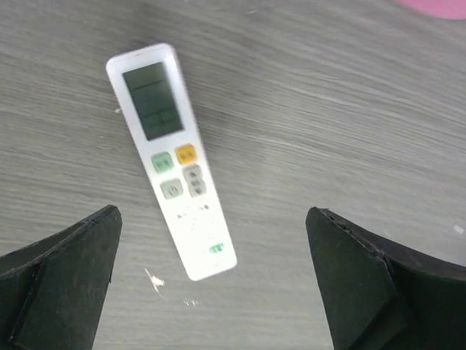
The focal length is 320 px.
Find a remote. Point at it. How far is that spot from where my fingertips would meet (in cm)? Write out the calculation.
Where the fingertips would meet: at (218, 215), depth ≈ 14.9 cm
Remote: at (144, 72), depth ≈ 15.8 cm
Ahead = object depth − fingertip depth = 15.8 − 14.9 = 0.9 cm
Right of the fingertips ≈ -3.7 cm
Down from the fingertips ≈ -7.0 cm
Distance = √(ahead² + right² + down²) = √(0.9² + (-3.7)² + (-7.0)²) = 8.0 cm
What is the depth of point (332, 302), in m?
0.119
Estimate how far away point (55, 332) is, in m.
0.087
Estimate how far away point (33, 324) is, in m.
0.076
